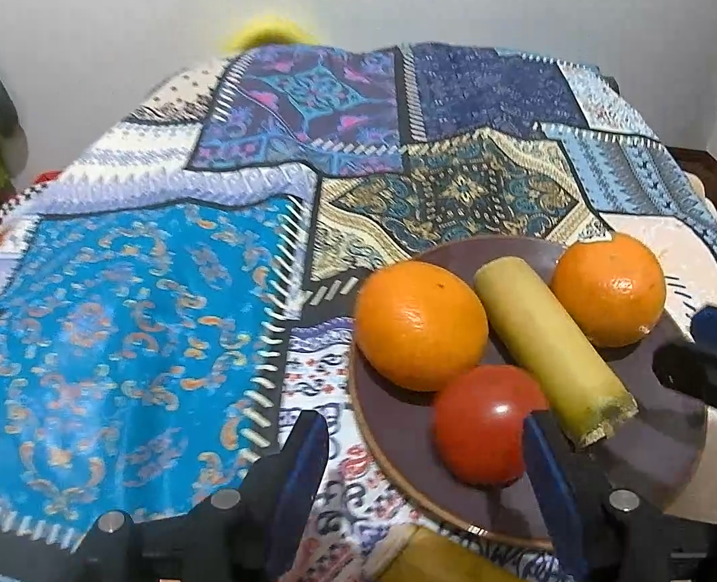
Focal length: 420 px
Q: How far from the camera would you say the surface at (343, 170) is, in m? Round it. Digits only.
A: 0.35
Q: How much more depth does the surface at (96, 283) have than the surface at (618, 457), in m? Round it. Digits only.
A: 0.07
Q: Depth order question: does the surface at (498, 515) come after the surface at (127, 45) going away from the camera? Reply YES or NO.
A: NO
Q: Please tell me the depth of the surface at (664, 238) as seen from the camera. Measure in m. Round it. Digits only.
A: 0.28
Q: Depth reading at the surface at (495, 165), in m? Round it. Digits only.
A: 0.33
